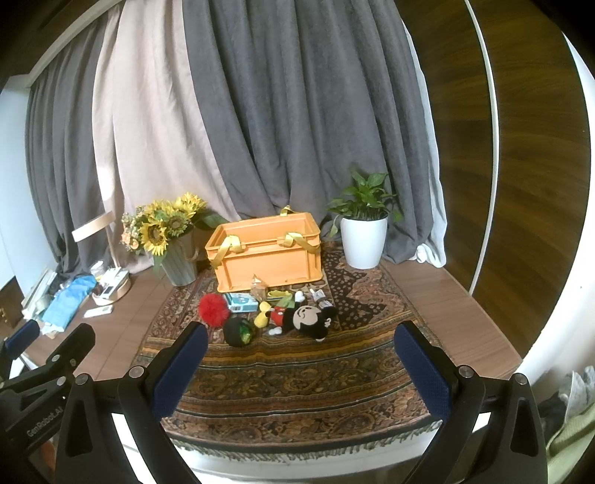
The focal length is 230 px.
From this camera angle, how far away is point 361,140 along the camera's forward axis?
0.572 meters

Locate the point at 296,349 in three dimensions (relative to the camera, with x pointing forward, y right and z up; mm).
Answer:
(421, -8, -182)

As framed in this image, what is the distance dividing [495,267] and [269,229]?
25.51 inches

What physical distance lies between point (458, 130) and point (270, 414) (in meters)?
0.745

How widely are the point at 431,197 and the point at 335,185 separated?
0.316 metres

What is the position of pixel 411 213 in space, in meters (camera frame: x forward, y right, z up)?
(0.582, 0.308, 0.119)

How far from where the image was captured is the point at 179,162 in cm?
62.7

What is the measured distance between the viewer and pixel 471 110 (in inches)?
13.92

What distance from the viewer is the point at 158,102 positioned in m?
0.511

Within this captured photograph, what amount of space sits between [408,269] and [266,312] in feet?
1.409

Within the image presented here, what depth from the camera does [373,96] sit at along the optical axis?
0.507 meters

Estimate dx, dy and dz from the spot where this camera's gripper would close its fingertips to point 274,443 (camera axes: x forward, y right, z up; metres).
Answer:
(0.121, -0.040, -0.238)

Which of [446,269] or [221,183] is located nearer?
[446,269]

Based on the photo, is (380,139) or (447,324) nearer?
(447,324)

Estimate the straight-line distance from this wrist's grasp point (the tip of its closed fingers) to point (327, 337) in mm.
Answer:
342

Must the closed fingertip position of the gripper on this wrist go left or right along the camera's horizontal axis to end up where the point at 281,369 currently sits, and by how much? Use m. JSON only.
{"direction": "left", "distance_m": 0.036}

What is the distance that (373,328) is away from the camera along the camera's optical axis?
17.62 inches

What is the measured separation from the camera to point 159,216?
52.0cm

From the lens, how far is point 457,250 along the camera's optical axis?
0.538 m

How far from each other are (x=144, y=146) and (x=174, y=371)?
31.57 inches

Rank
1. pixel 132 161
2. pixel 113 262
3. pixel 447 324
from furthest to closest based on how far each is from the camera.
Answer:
1. pixel 113 262
2. pixel 132 161
3. pixel 447 324

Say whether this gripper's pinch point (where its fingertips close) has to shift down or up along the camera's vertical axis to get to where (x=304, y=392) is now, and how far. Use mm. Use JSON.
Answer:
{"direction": "down", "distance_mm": 190}

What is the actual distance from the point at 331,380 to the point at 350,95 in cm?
68.0

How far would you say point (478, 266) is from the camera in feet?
1.480

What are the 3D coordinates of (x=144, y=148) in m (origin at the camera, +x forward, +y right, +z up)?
(0.574, -0.523, 0.357)

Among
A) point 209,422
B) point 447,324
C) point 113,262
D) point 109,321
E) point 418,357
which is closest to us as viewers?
point 418,357
